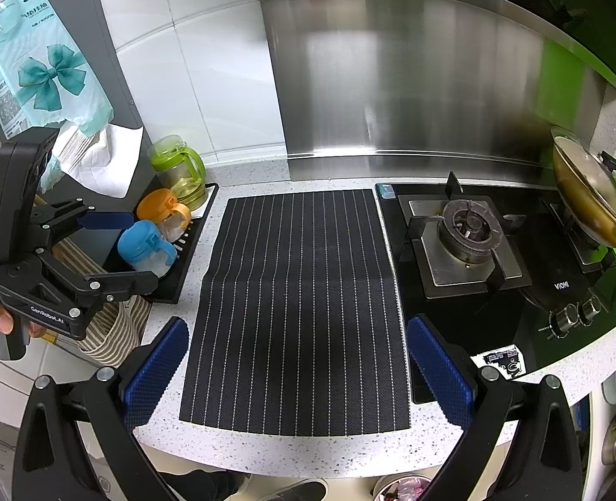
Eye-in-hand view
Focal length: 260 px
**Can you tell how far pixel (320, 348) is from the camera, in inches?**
13.1 inches

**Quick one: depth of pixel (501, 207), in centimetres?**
45.4 centimetres

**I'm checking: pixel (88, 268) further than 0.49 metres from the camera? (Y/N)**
N

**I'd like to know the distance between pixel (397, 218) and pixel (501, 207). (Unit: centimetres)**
26.2 centimetres

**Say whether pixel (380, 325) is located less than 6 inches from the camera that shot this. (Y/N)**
N

